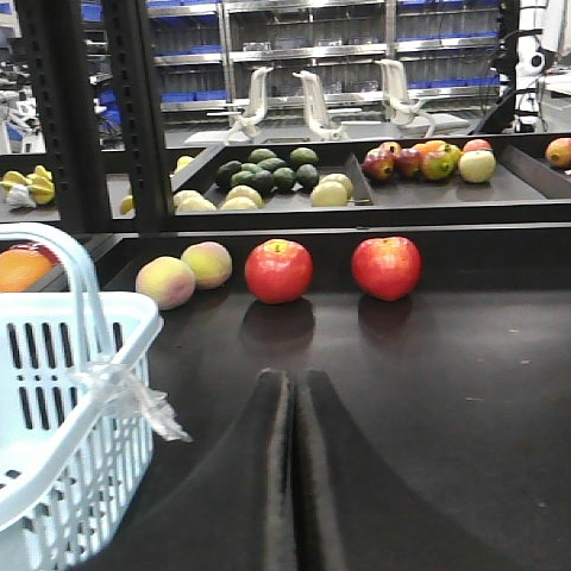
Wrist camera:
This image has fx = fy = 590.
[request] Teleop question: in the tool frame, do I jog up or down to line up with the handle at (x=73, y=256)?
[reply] down
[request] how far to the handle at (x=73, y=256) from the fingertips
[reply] 29.8cm
